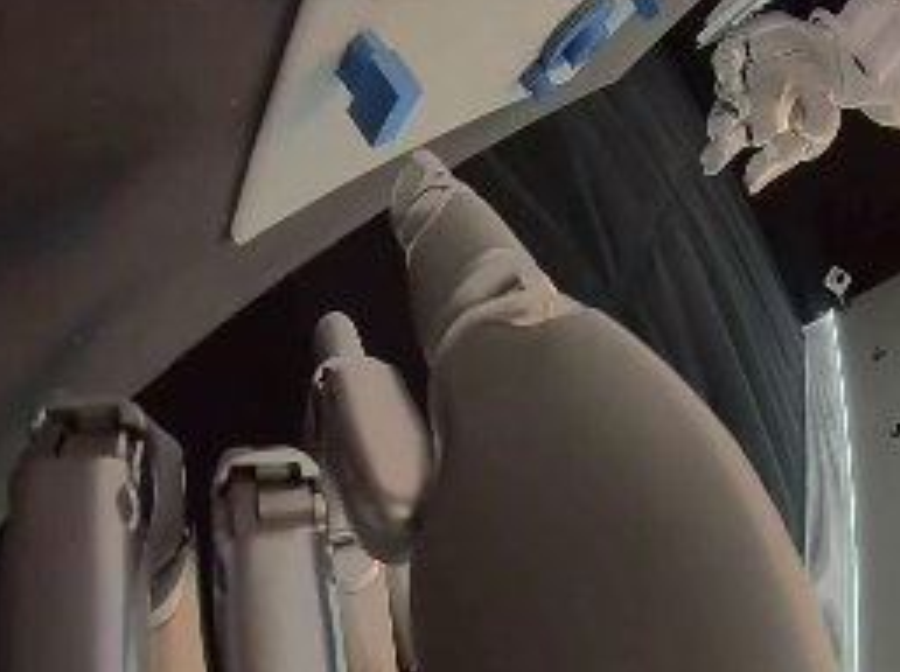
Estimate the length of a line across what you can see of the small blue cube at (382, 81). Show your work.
True size: about 2.2 cm
Edges: (349, 106), (406, 65)
Size in pixels = sqrt((406 - 349)^2 + (106 - 65)^2) = 70 px
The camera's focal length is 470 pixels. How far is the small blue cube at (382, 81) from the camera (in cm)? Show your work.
Distance = focal length * true size / size in pixels = 470 * 2.2 / 70 = 14.8 cm
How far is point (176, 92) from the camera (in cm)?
10.4
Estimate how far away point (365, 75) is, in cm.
13.9
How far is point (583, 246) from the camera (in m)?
0.900
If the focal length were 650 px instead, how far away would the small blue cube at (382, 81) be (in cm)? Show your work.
Distance = focal length * true size / size in pixels = 650 * 2.2 / 70 = 20.4 cm
